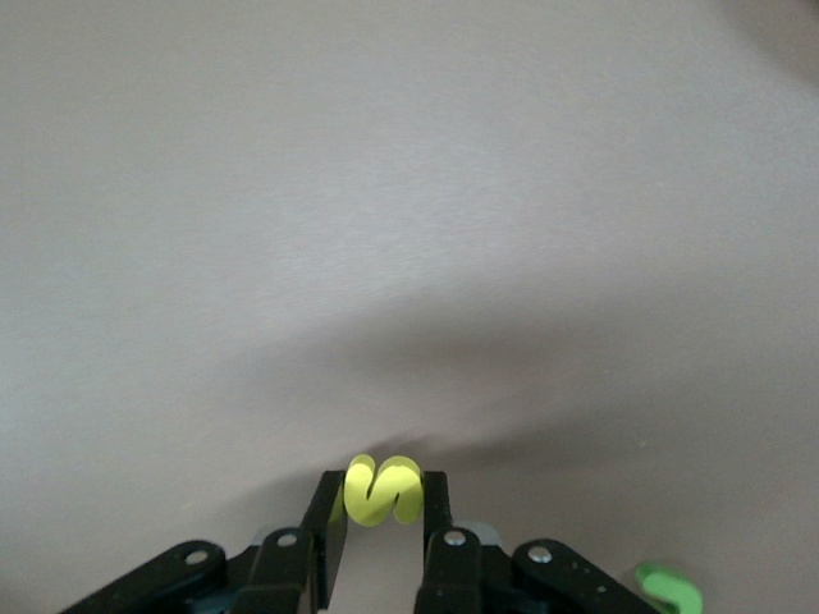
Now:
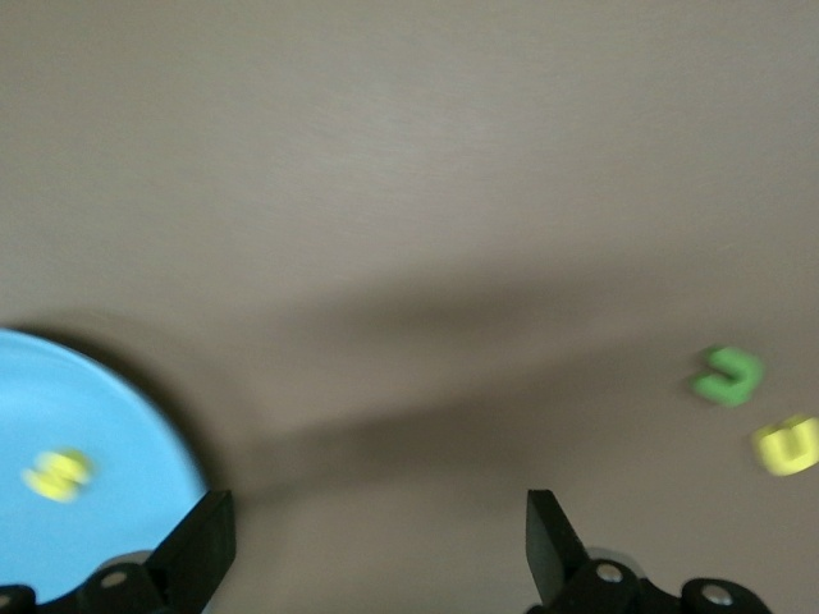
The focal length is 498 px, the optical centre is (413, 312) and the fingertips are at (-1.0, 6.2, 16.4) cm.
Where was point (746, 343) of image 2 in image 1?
[682, 569]
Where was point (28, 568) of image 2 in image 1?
out of view
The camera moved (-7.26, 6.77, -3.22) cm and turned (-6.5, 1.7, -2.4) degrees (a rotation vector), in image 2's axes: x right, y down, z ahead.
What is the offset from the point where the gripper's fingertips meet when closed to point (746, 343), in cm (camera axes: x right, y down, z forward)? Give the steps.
In image 1: (682, 569)
Lens distortion: small
Without the rotation = (682, 569) rotated by (6.5, -1.7, 2.4) degrees = (641, 508)
Disparity in y = 508 - 343 = 165 px
Pixels from centre = 508 - 312 = 196 px
Depth = (focal length * move down - pixels from centre * move ahead) / disparity = (498 * 6.77 - 196 * (-3.22)) / 165 = (3371.46 - (-631.12)) / 165 = 4002.58 / 165 = 24.3 cm
Right of the camera ~ 16.5 cm
Down from the camera ~ 1.5 cm
From the fingertips = (right, down, depth) - fingertips = (16.5, 1.5, 24.3) - (-1.0, 6.2, 16.4) = (17.5, -4.7, 7.9) cm
Would the fingertips close on that exact spot? no
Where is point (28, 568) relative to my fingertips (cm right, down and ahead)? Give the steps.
In image 1: out of view, so can't triangulate
Estimated depth ~ 25.6 cm
Right of the camera ~ -20.0 cm
Down from the camera ~ 13.3 cm
From the fingertips = (right, down, depth) - fingertips = (-20.0, 13.3, 25.6) - (-1.0, 6.2, 16.4) = (-19.0, 7.1, 9.2) cm
Would the fingertips close on that exact spot? no
